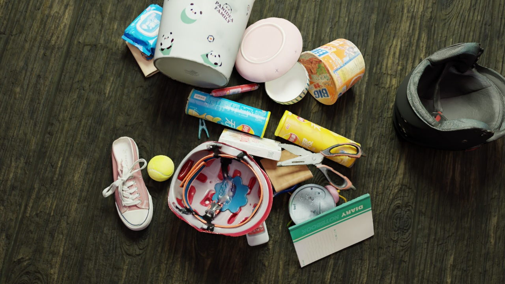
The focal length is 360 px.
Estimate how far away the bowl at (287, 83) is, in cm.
94.9
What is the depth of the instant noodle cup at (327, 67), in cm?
93.4
